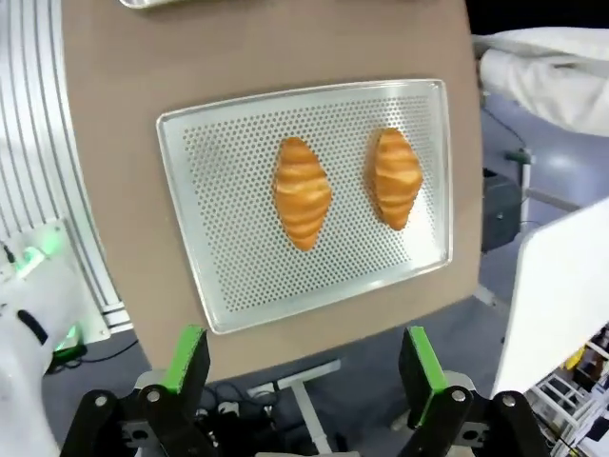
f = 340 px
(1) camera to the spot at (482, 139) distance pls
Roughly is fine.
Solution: Somewhere near 157 cm.
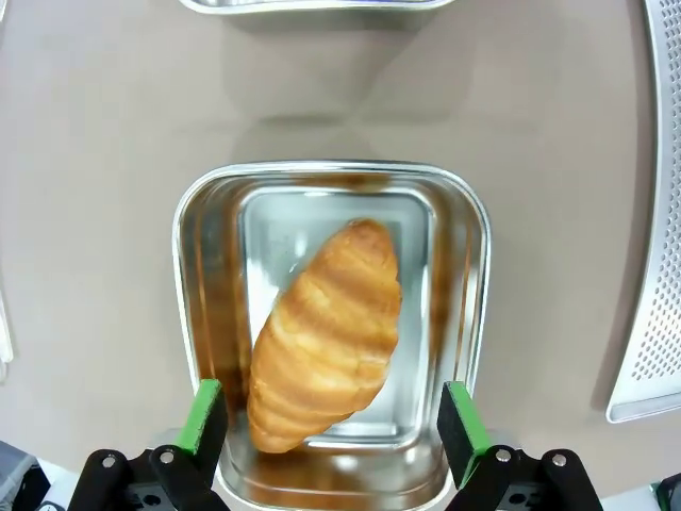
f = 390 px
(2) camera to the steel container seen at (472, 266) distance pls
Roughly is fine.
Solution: Somewhere near 15 cm.
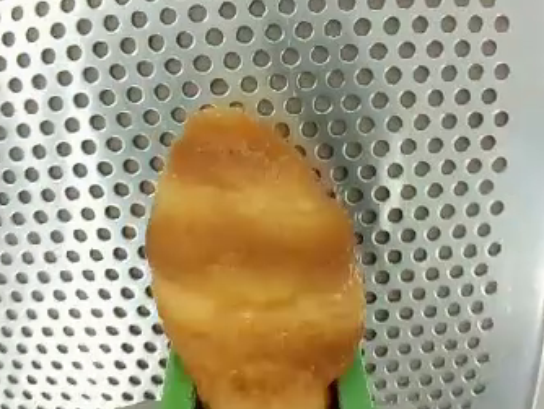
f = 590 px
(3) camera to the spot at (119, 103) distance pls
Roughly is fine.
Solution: Somewhere near 16 cm.
